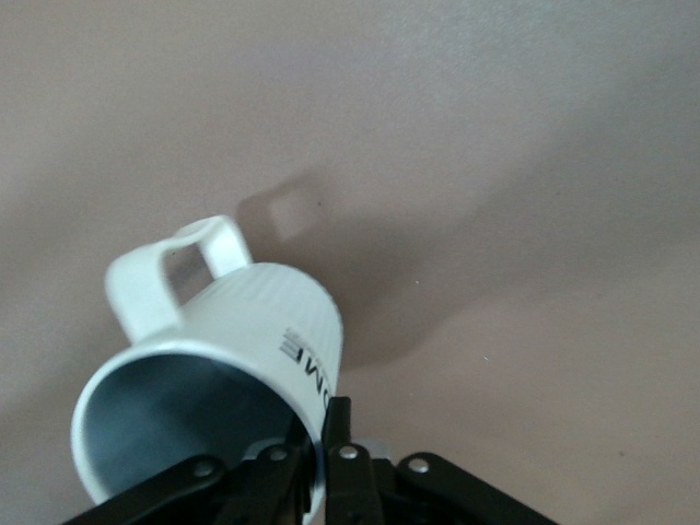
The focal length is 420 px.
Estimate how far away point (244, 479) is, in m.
0.109
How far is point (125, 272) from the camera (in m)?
0.132
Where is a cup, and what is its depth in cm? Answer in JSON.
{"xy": [220, 371], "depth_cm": 21.2}
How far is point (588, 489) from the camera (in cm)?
26.2
